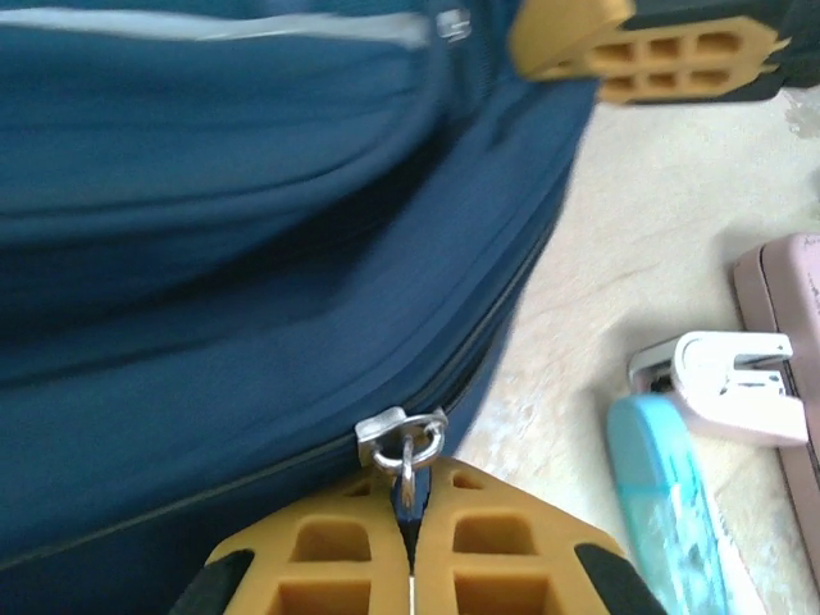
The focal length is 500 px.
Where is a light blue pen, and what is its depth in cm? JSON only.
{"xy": [661, 492], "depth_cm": 16.6}
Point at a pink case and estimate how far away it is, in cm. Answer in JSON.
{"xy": [778, 274], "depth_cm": 21.4}
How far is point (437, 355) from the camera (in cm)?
9.1
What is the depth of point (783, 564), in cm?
18.9
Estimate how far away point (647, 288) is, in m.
0.223
